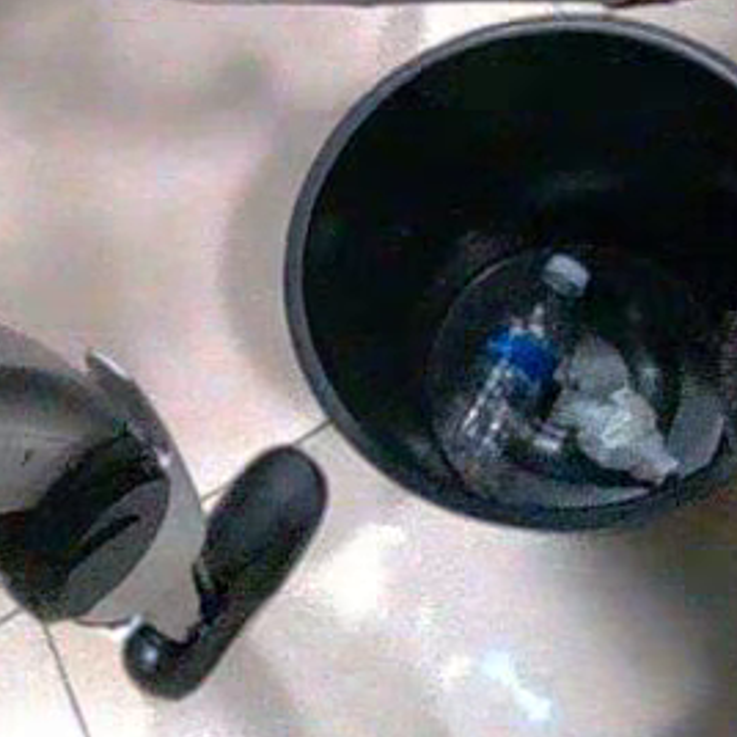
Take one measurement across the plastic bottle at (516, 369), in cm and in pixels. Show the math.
True size ≈ 4.1 cm
Edges: (484, 352), (547, 385)
Size in the image = √((547 - 484)² + (385 - 352)²) = 71 px
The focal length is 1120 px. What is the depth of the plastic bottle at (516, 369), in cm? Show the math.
Depth = focal length × true size / size in the image = 1120 × 4.1 / 71 = 64.7 cm
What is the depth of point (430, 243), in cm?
65.5
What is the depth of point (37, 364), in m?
0.409
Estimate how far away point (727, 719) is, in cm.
61.1
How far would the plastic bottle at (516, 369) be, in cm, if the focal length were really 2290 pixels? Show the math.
Depth = focal length × true size / size in the image = 2290 × 4.1 / 71 = 132.2 cm
